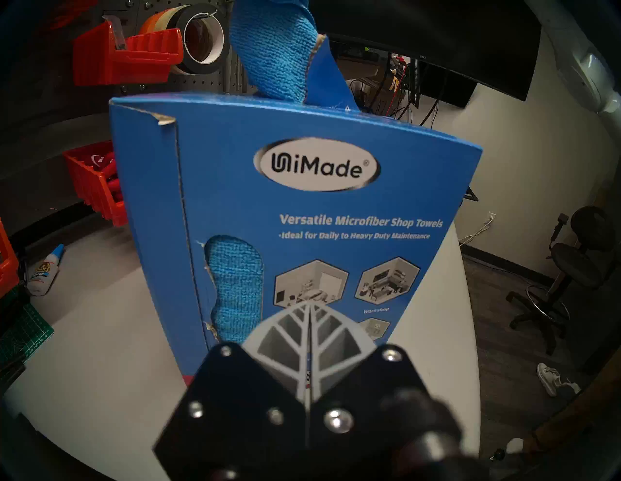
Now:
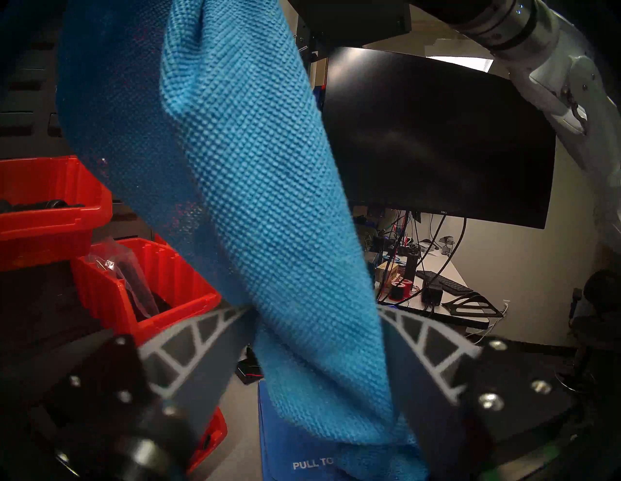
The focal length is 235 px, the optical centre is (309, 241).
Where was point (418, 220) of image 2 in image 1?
[416, 106]
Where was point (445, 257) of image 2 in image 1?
hidden
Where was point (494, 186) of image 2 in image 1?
[476, 43]
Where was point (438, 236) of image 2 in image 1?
hidden
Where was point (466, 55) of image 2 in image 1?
out of view
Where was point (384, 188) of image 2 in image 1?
[364, 24]
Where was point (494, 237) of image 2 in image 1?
[494, 147]
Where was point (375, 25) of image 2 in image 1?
out of view
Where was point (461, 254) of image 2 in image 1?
hidden
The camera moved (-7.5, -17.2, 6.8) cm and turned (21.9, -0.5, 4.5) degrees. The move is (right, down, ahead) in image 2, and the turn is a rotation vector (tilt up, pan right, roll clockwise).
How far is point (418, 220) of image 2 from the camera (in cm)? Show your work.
Same point in image 1: (416, 106)
Lens distortion: too large to triangulate
Depth ≈ 136.0 cm
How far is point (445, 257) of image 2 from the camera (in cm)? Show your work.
Same point in image 1: hidden, so can't triangulate
Depth ≈ 184.5 cm
